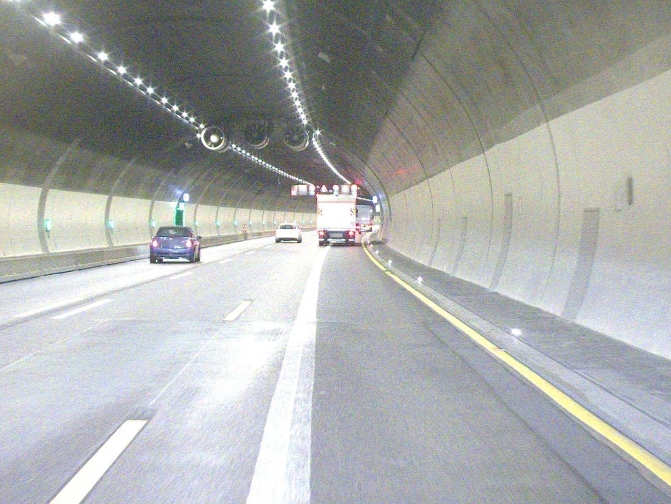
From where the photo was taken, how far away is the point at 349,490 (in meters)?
8.93

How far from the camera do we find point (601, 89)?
68.0 ft

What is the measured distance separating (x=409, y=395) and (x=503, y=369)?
102 inches

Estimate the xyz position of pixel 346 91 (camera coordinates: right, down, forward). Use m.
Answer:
(0.44, -6.44, 63.26)

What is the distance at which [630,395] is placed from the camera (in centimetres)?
1320

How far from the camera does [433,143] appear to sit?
51.0 m

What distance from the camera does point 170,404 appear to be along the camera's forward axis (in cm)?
1284

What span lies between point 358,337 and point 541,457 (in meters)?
10.3

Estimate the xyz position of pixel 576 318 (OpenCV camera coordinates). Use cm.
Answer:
(344, 94, 2234)

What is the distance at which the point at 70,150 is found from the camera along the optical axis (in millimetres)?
68692

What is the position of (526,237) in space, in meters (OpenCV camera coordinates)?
(3.77, -0.29, 30.88)

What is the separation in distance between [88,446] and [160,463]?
0.98 m

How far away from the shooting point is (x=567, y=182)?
25.4m

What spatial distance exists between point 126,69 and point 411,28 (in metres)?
28.0

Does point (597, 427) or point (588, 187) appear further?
point (588, 187)

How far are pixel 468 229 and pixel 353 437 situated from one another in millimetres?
33470

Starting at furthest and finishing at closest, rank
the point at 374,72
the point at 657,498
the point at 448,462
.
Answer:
1. the point at 374,72
2. the point at 448,462
3. the point at 657,498

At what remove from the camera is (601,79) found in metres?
20.5

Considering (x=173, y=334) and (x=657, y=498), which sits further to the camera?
(x=173, y=334)

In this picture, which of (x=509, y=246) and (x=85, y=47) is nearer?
(x=509, y=246)

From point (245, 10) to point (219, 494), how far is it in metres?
40.1

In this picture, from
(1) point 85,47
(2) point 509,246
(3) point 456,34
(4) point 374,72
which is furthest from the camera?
(1) point 85,47

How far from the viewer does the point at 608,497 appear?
28.3 feet
